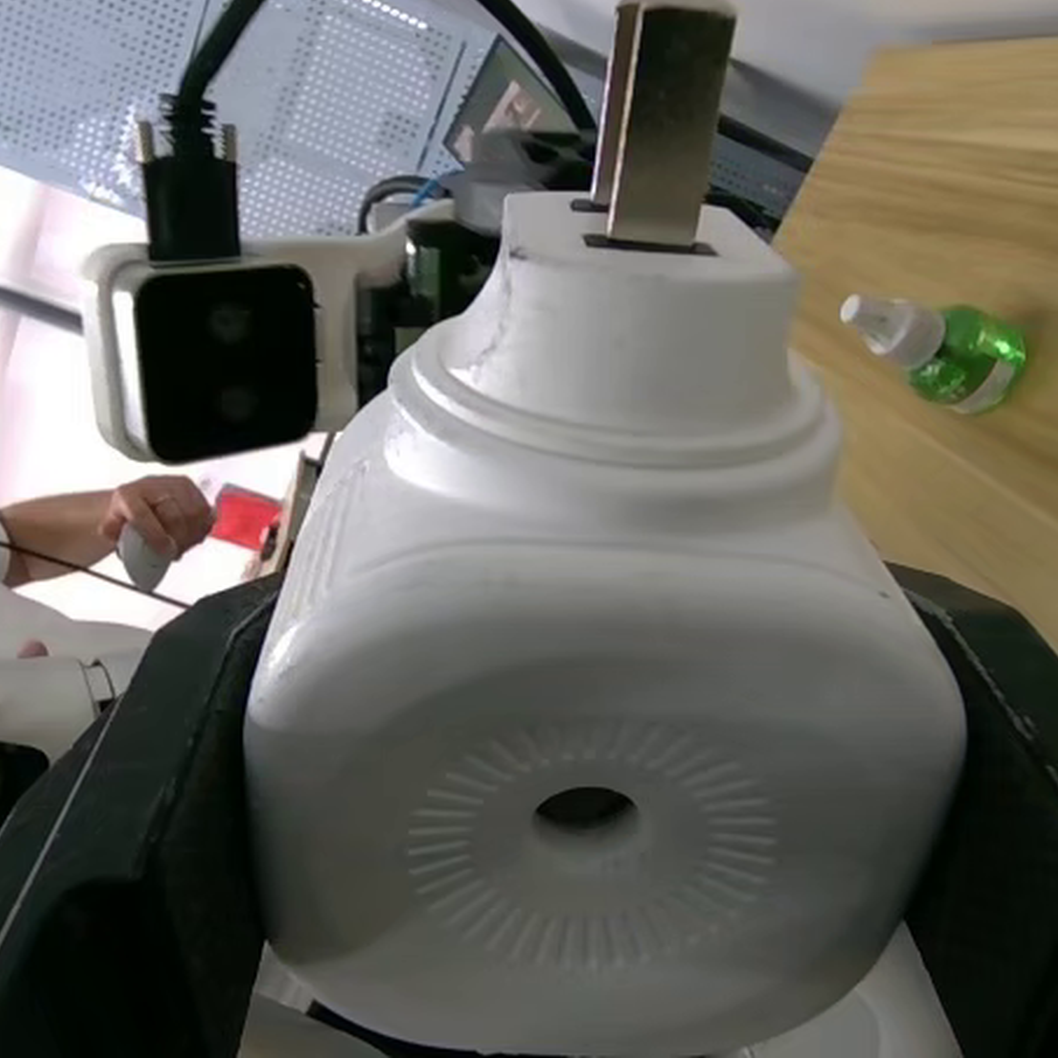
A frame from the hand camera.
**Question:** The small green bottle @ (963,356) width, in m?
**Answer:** Looks like 0.037 m.

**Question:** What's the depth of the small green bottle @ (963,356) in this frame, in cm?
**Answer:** Close to 40.1 cm.

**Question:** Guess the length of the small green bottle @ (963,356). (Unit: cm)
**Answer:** It's 8.1 cm long.

